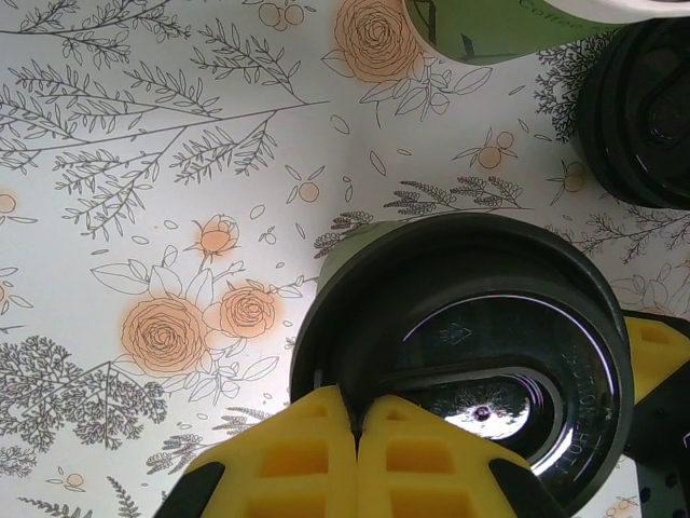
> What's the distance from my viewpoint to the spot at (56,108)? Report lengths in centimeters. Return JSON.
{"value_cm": 17.7}
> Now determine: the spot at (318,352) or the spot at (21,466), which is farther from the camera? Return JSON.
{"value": "spot at (21,466)"}
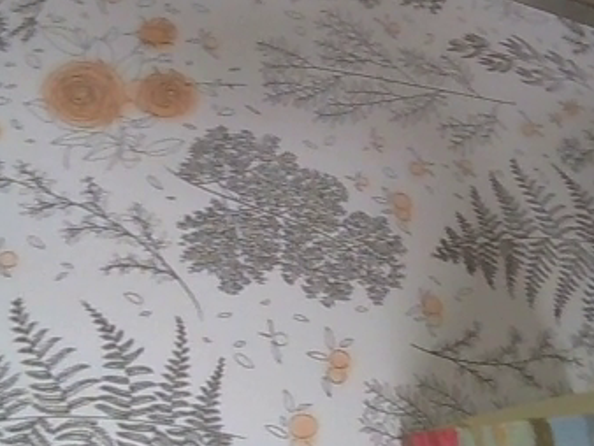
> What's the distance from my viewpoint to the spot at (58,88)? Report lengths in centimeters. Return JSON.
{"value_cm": 34.9}
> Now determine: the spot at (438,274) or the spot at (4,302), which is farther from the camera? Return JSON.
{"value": "spot at (438,274)"}
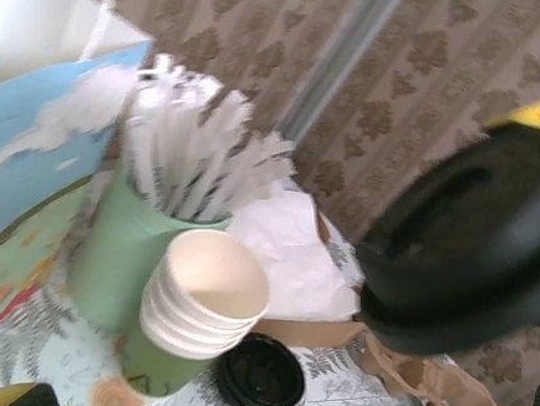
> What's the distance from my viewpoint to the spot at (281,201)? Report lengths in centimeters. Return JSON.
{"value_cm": 68.7}
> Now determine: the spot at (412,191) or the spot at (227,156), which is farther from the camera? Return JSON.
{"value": "spot at (227,156)"}
